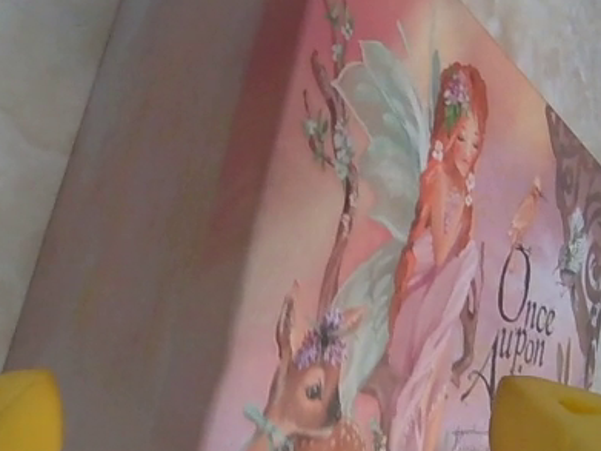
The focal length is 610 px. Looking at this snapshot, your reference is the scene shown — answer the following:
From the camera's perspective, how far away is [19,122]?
163 mm

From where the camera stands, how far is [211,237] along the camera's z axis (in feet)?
0.404

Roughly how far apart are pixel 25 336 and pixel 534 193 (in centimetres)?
17.7

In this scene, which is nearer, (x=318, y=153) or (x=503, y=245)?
(x=318, y=153)

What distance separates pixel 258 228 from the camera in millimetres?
118

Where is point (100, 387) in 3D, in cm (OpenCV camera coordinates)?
(-4.5, 3.6, 13.5)

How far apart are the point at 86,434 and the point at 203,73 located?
8.6cm

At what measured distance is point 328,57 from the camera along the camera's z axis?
0.129 m

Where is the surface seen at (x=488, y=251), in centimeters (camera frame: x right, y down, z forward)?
(6.0, 0.8, 19.9)

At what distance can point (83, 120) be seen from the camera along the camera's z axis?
0.177 m

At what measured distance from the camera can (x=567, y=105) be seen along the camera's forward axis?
1.603 ft

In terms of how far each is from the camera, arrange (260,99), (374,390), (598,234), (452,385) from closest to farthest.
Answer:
(260,99) < (374,390) < (452,385) < (598,234)

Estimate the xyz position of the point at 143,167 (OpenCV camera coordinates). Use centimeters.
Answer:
(-3.9, -1.5, 14.8)

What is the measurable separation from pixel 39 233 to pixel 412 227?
4.16 inches

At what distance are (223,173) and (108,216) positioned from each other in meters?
0.043

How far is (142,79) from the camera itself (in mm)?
161

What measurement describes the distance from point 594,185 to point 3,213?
0.240 metres

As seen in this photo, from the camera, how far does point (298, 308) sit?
0.130m

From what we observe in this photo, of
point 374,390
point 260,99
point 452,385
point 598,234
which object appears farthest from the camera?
point 598,234

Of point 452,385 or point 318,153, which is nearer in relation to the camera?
point 318,153

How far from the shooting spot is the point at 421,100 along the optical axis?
0.523 feet

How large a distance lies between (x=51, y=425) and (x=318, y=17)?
0.091 metres

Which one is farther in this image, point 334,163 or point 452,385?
point 452,385
